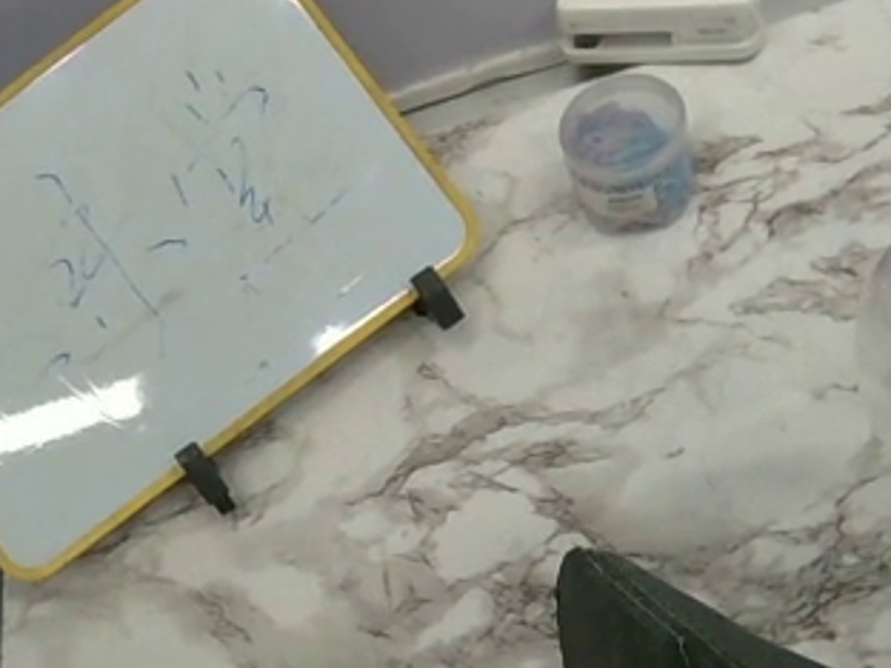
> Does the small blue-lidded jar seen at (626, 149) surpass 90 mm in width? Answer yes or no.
No.
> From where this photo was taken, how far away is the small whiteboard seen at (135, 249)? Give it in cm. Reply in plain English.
Along the camera's viewing axis, the small whiteboard seen at (135, 249) is 56.9 cm out.
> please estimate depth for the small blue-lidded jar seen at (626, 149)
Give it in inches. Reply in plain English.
From where the picture was taken, the small blue-lidded jar seen at (626, 149) is about 20.8 in away.
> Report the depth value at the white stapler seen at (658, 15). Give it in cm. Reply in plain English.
Looking through the camera, the white stapler seen at (658, 15) is about 58.3 cm away.
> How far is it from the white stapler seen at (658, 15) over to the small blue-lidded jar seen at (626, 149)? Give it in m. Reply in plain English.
The small blue-lidded jar seen at (626, 149) lies at a distance from the white stapler seen at (658, 15) of about 0.107 m.
